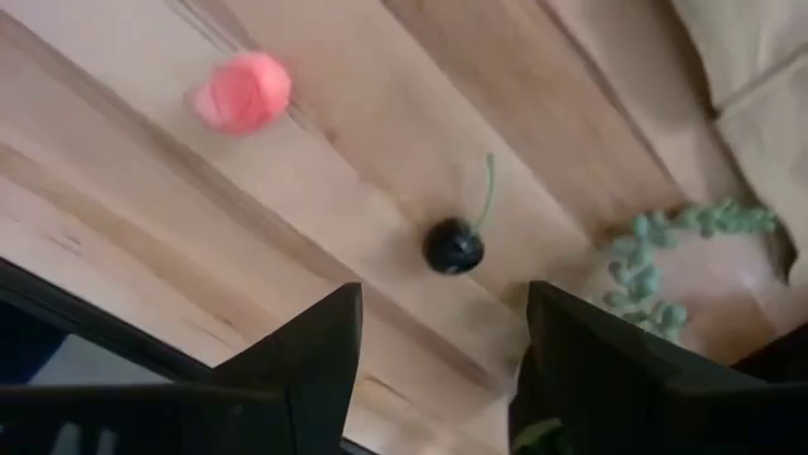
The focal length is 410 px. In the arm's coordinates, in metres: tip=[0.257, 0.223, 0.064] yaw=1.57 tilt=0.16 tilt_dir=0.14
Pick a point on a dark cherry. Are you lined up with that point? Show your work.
Dark cherry: pixel (452, 244)
Going straight down, the gripper lands at: (432, 183)
Offset right in the picture ≈ 0.007 m
Offset up in the picture ≈ -0.020 m
Picture right, in the arm's axes = (cos(yaw), sin(yaw)) = (cos(1.57), sin(1.57)) = (0.001, 1.000)
Picture up, in the arm's axes = (-sin(yaw), cos(yaw)) = (-1.000, 0.001)
Move = offset right × picture right + offset up × picture up = 0.007 × (0.001, 1.000) + (-0.020) × (-1.000, 0.001) = (0.020, 0.007) m
Target = tip + move = (0.257, 0.223) + (0.020, 0.007) = (0.277, 0.230) m
Length of the move = √(0.020² + 0.007²) = 0.021 m
Lined up (within 0.02 m)? 0.021 ≥ 0.02, so no
